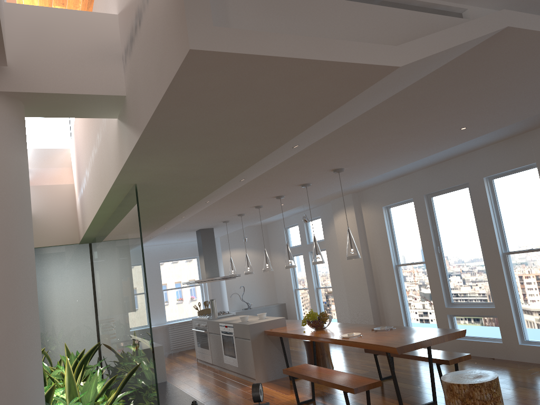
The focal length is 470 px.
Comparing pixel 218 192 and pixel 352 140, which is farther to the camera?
pixel 218 192

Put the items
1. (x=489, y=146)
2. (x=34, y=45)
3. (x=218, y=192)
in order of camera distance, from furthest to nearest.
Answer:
1. (x=489, y=146)
2. (x=218, y=192)
3. (x=34, y=45)

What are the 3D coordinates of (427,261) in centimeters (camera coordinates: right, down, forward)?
(238, 90, 707)

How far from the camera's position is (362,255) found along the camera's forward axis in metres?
8.30

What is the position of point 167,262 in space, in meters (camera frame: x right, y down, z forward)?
(-2.49, 1.46, 11.39)

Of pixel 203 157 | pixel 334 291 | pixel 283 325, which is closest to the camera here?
pixel 203 157

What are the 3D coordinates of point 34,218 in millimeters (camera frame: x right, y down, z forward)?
(-3075, 203, 6107)

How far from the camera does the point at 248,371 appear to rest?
22.4ft

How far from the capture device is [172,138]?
2376mm

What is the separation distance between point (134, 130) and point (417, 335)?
3.56 m

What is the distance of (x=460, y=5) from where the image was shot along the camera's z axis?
2.33 m

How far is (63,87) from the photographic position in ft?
7.86

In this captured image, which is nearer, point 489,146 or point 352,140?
point 352,140

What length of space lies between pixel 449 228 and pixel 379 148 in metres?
2.91

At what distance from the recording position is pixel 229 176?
3.46 m

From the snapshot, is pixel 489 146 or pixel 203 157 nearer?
pixel 203 157

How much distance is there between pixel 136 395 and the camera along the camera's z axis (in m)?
3.76

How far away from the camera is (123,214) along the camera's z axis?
3786mm

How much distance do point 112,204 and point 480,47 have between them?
2943mm

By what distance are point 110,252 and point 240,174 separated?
187 cm

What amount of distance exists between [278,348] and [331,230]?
315 cm

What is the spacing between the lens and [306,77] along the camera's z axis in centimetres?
186

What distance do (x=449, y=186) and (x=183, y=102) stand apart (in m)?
5.50
